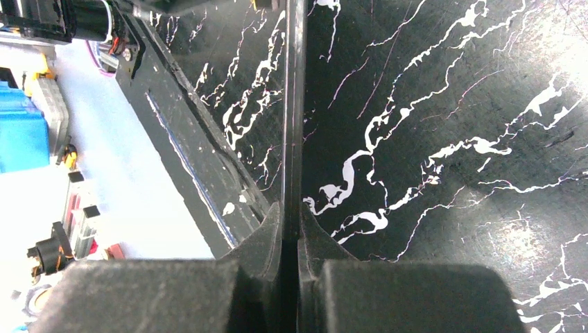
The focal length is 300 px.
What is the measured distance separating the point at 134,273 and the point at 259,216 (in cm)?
32.6

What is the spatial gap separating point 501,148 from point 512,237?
0.194 feet

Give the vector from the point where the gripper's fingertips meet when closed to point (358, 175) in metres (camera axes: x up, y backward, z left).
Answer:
(0.013, -0.108, -0.063)

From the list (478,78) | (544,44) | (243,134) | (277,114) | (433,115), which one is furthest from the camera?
(243,134)

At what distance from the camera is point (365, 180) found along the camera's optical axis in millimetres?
254

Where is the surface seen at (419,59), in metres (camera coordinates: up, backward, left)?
(0.077, -0.209, -0.087)

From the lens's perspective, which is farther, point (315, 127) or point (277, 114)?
point (277, 114)

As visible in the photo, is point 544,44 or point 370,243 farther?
point 370,243

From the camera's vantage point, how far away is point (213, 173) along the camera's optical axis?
1.298ft

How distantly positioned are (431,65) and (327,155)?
11.0 centimetres

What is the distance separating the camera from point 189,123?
0.41 meters

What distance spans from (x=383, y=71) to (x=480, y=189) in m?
0.11

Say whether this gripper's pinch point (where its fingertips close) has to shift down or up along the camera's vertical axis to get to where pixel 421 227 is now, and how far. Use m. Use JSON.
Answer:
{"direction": "down", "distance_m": 0.027}

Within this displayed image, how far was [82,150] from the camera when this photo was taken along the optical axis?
0.74 metres

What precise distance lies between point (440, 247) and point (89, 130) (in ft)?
2.42

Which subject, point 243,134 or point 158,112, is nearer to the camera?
point 243,134

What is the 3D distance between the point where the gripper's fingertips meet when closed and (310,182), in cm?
14.6

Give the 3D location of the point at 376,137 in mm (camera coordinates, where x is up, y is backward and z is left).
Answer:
(26, -241, -65)

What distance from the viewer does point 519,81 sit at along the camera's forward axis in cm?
17.7

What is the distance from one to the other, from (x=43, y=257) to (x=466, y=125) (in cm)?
111.1

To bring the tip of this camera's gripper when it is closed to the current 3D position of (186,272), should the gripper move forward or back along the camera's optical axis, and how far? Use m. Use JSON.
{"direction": "back", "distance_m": 0.116}

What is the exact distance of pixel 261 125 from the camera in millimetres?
320

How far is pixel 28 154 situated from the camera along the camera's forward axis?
2.348 ft

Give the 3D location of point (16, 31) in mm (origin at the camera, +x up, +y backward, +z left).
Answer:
(176, -380, 354)

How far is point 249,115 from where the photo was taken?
0.33 m

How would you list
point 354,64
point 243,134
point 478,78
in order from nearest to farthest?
point 478,78, point 354,64, point 243,134

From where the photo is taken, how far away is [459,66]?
19.4 centimetres
